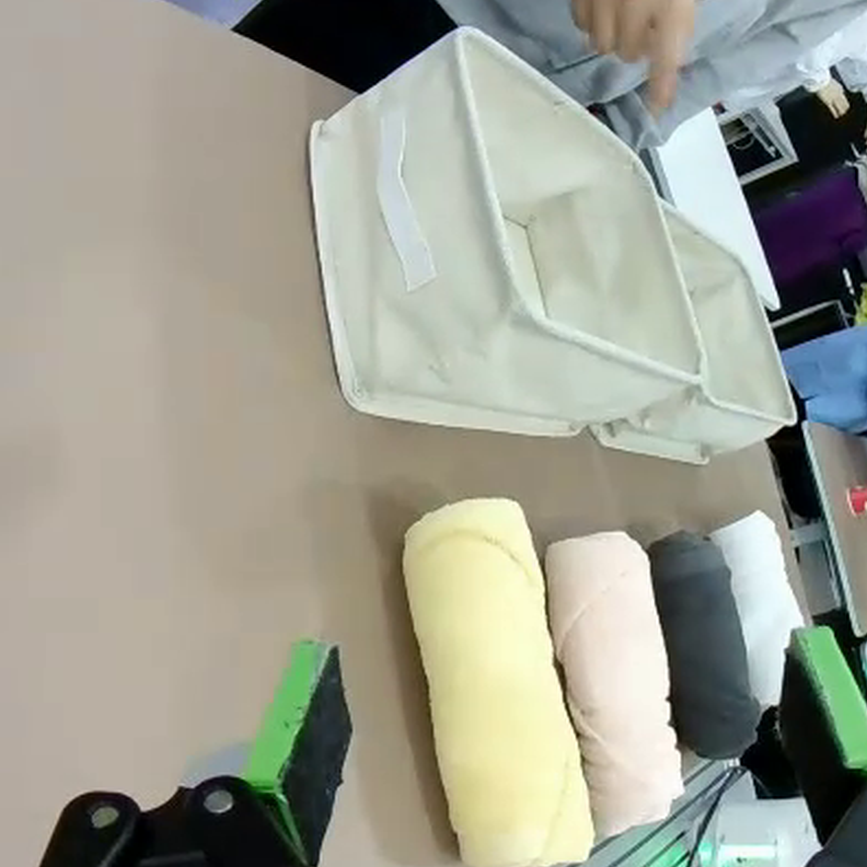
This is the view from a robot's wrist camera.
which way does the grey towel @ (712,697) need to move to get to the yellow towel @ (506,745)? left or right?

Left

Answer farther or closer: relative to the camera, which way must the grey towel @ (712,697) move to reach the yellow towel @ (506,745)?

Closer

Would you say the yellow towel @ (506,745) is narrower than 4.2 in? Return a boolean.

True

camera frame: the location of the cream towel @ (605,625) relative to the yellow towel @ (506,745), as left/right, up/down, forward/back distances? Give it in inches.

2.4 in right / 1.3 in up / 5.5 in forward

